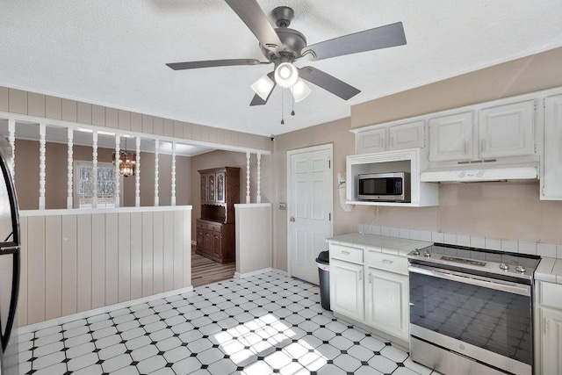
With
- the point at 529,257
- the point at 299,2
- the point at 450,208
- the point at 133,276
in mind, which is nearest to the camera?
the point at 299,2

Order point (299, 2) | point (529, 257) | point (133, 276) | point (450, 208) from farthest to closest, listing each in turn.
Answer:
1. point (133, 276)
2. point (450, 208)
3. point (529, 257)
4. point (299, 2)

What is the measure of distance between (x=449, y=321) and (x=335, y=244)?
4.00 feet

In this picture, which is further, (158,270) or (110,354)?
(158,270)

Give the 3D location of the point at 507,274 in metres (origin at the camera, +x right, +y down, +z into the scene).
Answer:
(1.54, 0.59, 1.85)

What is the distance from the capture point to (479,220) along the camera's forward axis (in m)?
2.45

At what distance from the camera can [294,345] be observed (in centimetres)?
256

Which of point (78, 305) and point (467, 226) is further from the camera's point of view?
point (78, 305)

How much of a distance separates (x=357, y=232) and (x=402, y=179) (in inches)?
44.3

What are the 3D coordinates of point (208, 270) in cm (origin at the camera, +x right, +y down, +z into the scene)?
(-134, 153, 503)

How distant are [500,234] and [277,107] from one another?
2.59 m

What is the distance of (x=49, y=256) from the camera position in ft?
9.53

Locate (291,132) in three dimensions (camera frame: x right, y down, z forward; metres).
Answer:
(0.19, -0.94, 4.63)

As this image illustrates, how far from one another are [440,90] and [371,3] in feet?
4.54

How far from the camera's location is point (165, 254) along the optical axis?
3.74 meters

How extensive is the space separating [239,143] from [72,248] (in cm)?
265

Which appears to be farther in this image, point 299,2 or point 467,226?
point 467,226

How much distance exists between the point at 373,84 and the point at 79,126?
3240mm

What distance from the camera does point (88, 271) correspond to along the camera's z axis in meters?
3.12

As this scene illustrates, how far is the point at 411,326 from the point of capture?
234 centimetres

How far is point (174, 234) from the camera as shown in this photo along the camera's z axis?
3.83 meters

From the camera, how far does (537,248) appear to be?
7.11 feet

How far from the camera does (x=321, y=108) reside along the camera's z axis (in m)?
3.44
